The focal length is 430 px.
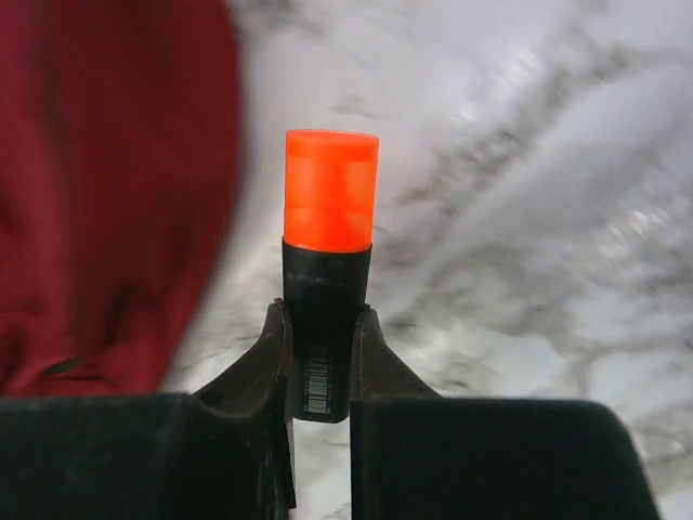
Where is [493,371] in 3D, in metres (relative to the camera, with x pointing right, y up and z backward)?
(0.067, -0.051, -0.198)

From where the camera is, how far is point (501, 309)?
0.19 m

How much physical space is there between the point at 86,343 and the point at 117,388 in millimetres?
56

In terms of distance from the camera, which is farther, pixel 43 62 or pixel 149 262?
pixel 149 262

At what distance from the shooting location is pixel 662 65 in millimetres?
153

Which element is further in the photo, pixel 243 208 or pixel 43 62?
pixel 243 208

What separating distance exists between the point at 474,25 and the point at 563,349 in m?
0.14

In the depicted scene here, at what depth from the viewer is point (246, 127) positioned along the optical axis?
0.21 metres

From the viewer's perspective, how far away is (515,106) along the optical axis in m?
0.17

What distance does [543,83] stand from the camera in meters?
0.17

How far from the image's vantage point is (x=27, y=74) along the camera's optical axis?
5.22 inches

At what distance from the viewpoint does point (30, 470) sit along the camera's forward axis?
1.22 inches

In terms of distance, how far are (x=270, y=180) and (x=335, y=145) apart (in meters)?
0.10

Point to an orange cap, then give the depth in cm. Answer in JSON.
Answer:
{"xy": [328, 249], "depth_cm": 12.3}

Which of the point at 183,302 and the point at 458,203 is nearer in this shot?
the point at 458,203

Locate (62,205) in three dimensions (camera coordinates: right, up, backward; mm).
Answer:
(-104, 21, -151)

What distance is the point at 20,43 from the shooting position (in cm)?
12.9

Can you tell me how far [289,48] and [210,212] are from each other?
0.09m
